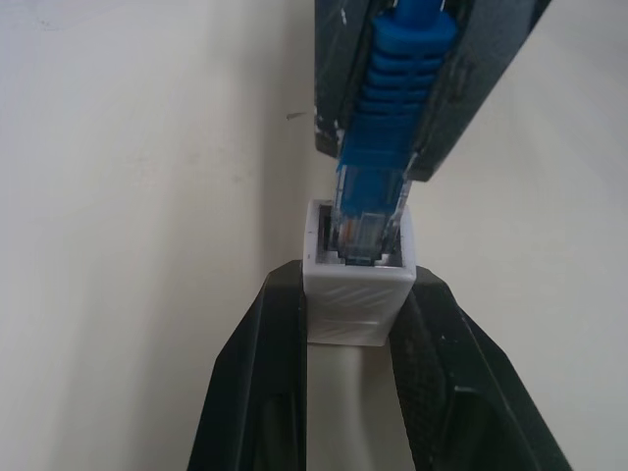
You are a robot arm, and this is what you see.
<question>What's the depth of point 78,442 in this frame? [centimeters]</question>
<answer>Around 9 cm.</answer>
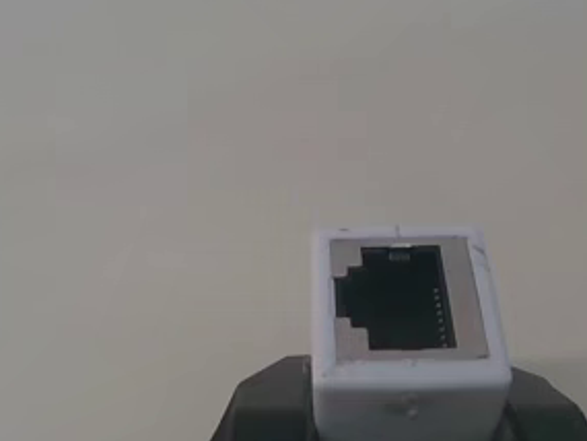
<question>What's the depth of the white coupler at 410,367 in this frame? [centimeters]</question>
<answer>Around 7 cm.</answer>
